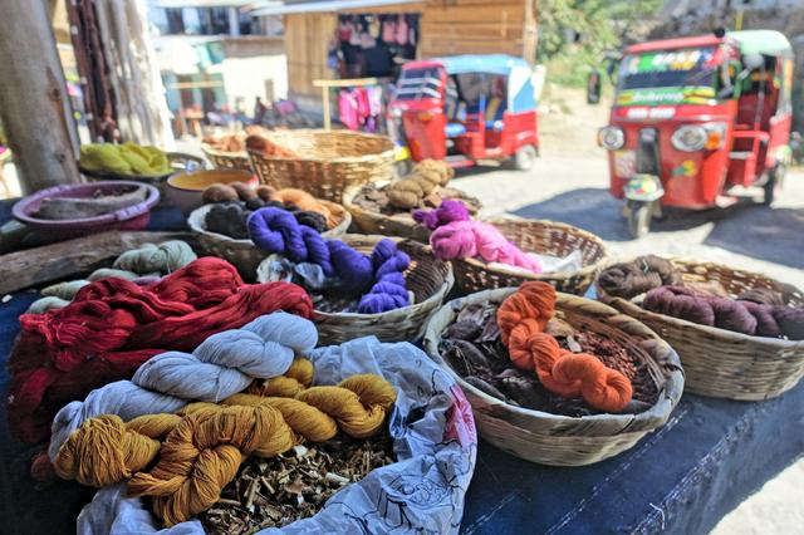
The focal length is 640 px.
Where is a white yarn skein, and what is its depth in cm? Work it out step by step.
Position in the image: (196, 374)
Edge pixels: (53, 427), (314, 327)
Apparent size = sqrt((314 - 53)^2 + (427 - 327)^2) = 280 px
Real size ≈ 25.4 cm
Distance from the camera = focal length * real size / apparent size = 640 * 25.4 / 280 = 58.1 cm
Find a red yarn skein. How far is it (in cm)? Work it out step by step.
Position in the image: (128, 333)
Edge pixels: (13, 381), (294, 285)
Apparent size = sqrt((294 - 13)^2 + (381 - 285)^2) = 297 px
Real size ≈ 29.6 cm
Distance from the camera = focal length * real size / apparent size = 640 * 29.6 / 297 = 63.8 cm
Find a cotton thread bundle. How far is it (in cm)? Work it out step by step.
Position in the image: (214, 441)
Edge pixels: (60, 476), (395, 398)
Apparent size = sqrt((395 - 60)^2 + (476 - 398)^2) = 344 px
Real size ≈ 28.3 cm
Distance from the camera = focal length * real size / apparent size = 640 * 28.3 / 344 = 52.7 cm
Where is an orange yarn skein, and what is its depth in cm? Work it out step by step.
Position in the image: (554, 358)
Edge pixels: (503, 302), (618, 411)
Apparent size = sqrt((618 - 503)^2 + (411 - 302)^2) = 158 px
Real size ≈ 16.7 cm
Distance from the camera = focal length * real size / apparent size = 640 * 16.7 / 158 = 67.6 cm
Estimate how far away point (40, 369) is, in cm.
60.9
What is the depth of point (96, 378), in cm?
61.5
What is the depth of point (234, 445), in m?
0.53
